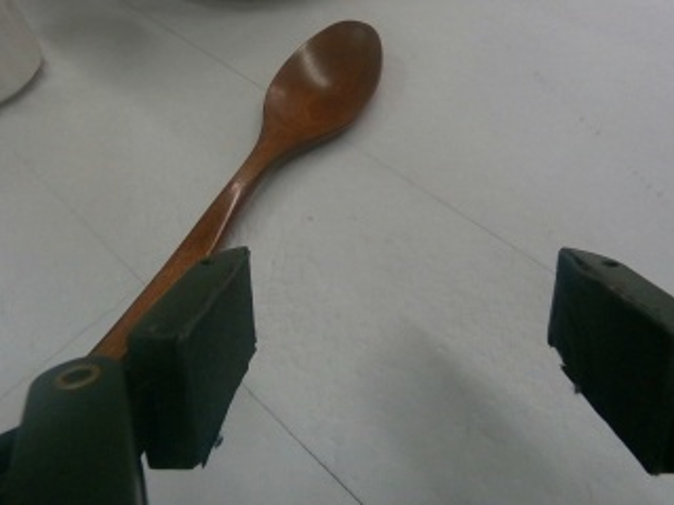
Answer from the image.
Compute the depth of the spoon seen at (274,137) in camera coordinates. A rough figure will do.
17 cm
So how far away from us is the spot at (369,243) in this picture? A rough figure will do.
16 cm
How long would a straight line from the spoon seen at (274,137) to the spot at (245,169) be? A rough figure will do.
2 cm
The spot at (481,160) or the spot at (653,428): which one is nearer the camera?
the spot at (653,428)
how far the spot at (340,264) from the spot at (653,428)
A rough figure will do.
10 cm
Estimate depth: the spot at (464,118). A rough figure will do.
19 cm
So how far away from us is the spot at (340,264) in this picture? A rough figure will do.
16 cm
